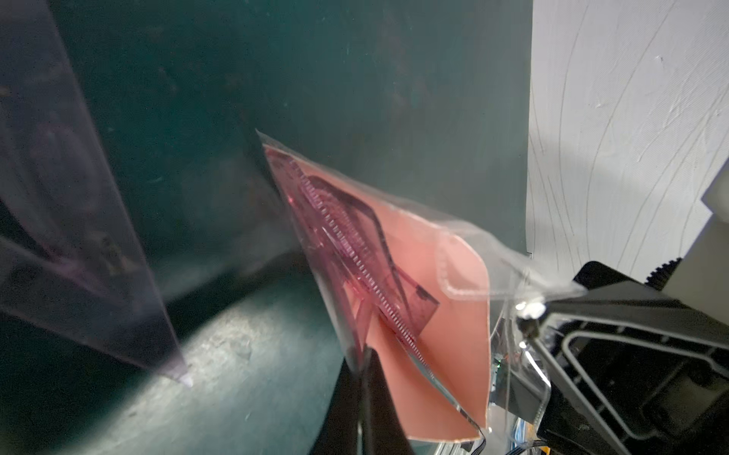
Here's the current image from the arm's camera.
The distance between the lens and point <245, 115> is 10 cm.
The estimated distance from point <364, 431> to point <620, 19> is 60 cm.
Point <364, 431> appears at a camera distance of 6 cm.
Subtracting the depth of point <74, 239> from that of point <620, 19> gives 31 cm.
The distance between the camera and point <603, 137> comes out to 44 cm.
The vector from point <245, 115> to point <603, 137> has a length of 59 cm.
